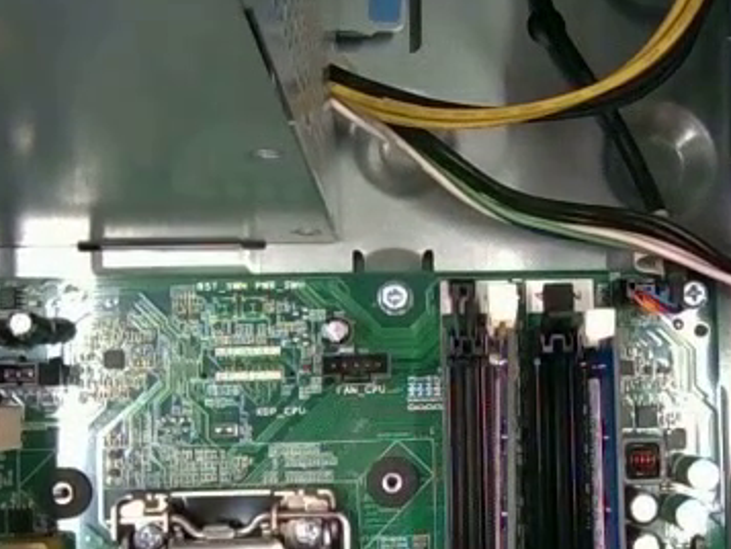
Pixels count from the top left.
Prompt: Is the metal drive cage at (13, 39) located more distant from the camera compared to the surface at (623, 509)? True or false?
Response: false

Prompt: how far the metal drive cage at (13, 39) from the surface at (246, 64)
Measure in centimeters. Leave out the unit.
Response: 2.4

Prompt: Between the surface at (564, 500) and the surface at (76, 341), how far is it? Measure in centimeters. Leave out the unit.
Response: 11.8

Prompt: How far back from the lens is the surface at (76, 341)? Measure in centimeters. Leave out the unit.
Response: 19.6

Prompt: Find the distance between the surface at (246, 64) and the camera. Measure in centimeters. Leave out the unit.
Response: 9.6

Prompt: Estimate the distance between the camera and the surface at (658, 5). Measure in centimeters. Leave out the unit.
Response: 21.5

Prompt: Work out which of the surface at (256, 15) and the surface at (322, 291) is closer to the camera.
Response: surface at (256, 15)

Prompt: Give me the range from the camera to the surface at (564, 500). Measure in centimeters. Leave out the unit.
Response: 17.2

